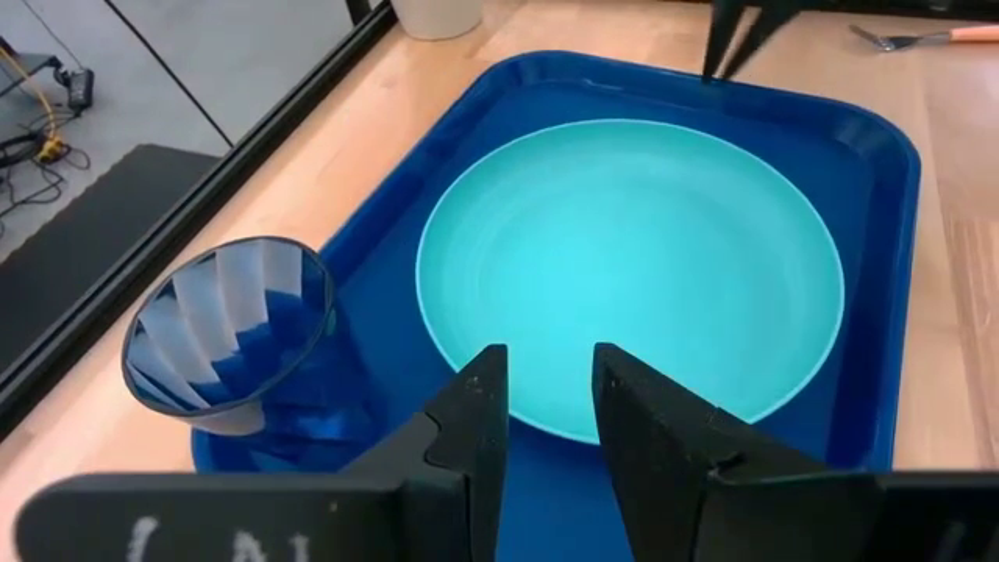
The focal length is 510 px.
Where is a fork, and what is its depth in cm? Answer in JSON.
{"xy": [970, 36], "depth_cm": 45.4}
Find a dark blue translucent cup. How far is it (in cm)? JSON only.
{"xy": [241, 358], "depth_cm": 24.1}
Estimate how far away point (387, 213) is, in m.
0.38
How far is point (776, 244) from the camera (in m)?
0.31
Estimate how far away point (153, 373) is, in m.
0.21
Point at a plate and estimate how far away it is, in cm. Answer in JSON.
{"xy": [622, 234], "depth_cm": 35.2}
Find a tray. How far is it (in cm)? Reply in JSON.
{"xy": [834, 147], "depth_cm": 38.4}
